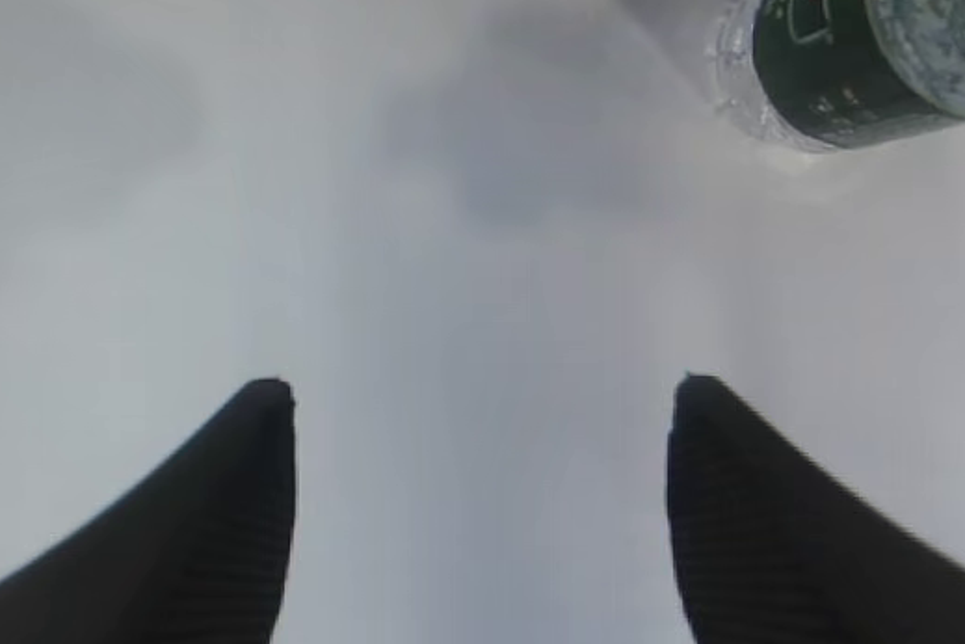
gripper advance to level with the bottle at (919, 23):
9.2 cm
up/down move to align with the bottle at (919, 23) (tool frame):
3.9 cm up
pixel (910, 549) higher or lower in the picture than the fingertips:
lower
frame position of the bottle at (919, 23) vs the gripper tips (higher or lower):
higher
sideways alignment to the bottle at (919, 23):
9.1 cm to the right
